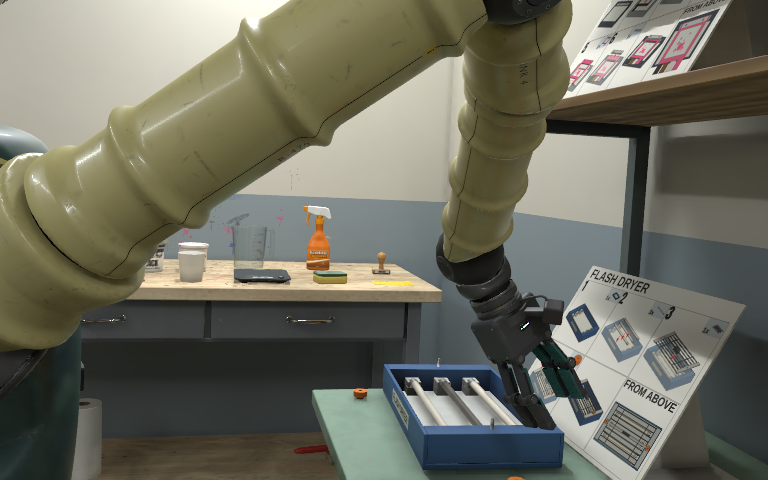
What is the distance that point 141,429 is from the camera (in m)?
2.697

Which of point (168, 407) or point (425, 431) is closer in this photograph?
point (425, 431)

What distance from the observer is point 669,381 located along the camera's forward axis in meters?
1.026

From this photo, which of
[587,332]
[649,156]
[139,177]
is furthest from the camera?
[649,156]

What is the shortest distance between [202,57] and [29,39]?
1.910 feet

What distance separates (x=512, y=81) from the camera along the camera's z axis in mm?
579

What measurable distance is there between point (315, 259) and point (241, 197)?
41.3 centimetres

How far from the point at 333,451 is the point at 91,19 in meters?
2.032

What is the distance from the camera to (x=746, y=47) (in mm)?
1055

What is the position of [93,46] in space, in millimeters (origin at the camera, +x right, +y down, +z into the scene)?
(-1025, -683, 2537)

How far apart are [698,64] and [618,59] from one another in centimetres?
15.6

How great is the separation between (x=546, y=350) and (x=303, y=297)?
1.240 metres

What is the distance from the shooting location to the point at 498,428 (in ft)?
3.466

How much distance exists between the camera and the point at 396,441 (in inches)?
44.84

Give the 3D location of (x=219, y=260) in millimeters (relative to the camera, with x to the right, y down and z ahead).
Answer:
(-612, 76, 2677)

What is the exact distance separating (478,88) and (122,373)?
2.389 metres

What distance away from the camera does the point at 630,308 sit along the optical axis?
1.204 m

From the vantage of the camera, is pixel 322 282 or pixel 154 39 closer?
pixel 322 282

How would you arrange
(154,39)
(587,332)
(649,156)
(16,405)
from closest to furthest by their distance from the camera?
1. (16,405)
2. (587,332)
3. (649,156)
4. (154,39)

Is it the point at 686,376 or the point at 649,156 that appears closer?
the point at 686,376

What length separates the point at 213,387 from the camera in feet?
8.985

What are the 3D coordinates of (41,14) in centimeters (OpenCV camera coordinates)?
(-118.7, -78.2, 249.3)

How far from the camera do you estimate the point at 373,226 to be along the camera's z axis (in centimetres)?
281.1
